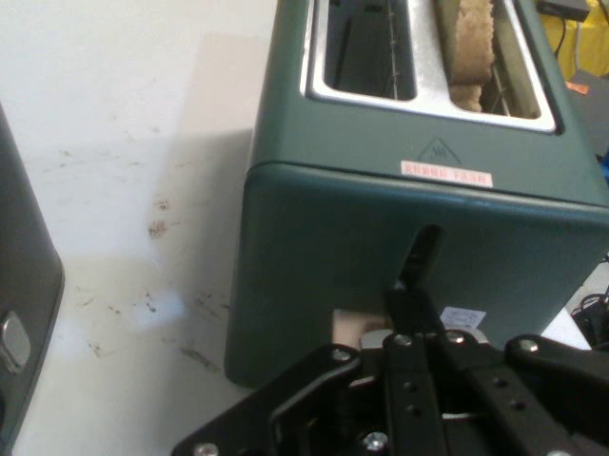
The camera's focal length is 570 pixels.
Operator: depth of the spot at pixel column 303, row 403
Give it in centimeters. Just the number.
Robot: 12.1
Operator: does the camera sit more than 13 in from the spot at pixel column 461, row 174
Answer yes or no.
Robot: No.
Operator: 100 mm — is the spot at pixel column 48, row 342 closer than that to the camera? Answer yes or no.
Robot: No.
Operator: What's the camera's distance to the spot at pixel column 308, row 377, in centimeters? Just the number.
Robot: 12.8
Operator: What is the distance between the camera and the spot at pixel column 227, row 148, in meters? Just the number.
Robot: 0.416
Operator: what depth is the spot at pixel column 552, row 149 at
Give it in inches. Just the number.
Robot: 8.2
